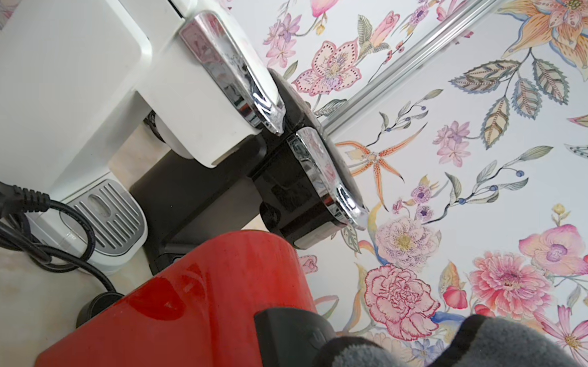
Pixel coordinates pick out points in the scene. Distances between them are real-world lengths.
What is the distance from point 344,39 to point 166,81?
569mm

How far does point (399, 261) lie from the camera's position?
0.77 meters

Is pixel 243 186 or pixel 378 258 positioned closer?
pixel 243 186

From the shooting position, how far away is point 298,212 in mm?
364

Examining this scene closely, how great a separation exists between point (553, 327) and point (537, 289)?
0.06m

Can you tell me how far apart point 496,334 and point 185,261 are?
140 millimetres

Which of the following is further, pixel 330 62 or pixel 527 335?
pixel 330 62

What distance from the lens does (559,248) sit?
0.67m

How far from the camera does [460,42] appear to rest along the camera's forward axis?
859 millimetres

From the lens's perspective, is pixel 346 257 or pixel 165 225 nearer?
pixel 165 225

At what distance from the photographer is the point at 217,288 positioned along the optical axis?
0.505 feet

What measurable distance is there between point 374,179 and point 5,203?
2.450 ft

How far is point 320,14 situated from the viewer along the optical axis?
0.67 meters

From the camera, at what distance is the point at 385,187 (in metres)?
0.83

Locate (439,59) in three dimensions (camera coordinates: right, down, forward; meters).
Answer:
(0.324, -0.263, 0.869)

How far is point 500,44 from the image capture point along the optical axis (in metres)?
0.82

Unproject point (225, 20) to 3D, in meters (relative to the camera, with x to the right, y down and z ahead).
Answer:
(-0.051, -0.107, 0.246)
